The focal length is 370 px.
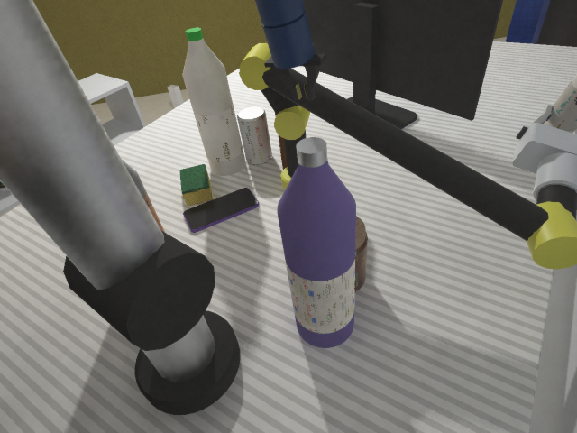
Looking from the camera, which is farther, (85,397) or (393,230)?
(393,230)

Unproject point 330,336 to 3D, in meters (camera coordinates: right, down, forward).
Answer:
(0.058, 0.165, 0.517)

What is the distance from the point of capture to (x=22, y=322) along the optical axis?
632mm

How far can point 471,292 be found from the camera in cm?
58.1

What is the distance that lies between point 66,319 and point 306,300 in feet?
1.407

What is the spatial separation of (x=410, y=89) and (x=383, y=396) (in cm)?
67.1

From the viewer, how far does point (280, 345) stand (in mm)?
550

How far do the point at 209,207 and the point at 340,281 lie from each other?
42.9 cm

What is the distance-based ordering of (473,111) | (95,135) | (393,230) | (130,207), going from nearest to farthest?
(95,135), (130,207), (393,230), (473,111)

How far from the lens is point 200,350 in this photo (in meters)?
0.476

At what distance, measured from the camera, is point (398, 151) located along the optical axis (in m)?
0.546

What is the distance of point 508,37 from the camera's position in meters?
1.469

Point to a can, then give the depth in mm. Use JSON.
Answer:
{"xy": [255, 135], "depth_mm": 851}

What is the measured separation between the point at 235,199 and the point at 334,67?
1.611ft

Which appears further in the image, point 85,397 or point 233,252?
point 233,252

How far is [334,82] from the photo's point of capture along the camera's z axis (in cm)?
121.6

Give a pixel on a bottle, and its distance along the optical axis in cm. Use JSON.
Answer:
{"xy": [213, 106], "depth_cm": 77.4}

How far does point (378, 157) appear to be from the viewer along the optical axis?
0.877 metres

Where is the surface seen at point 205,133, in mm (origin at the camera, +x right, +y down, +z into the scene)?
(-183, -181, 821)

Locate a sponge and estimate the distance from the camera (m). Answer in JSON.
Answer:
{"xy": [196, 185], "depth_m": 0.803}
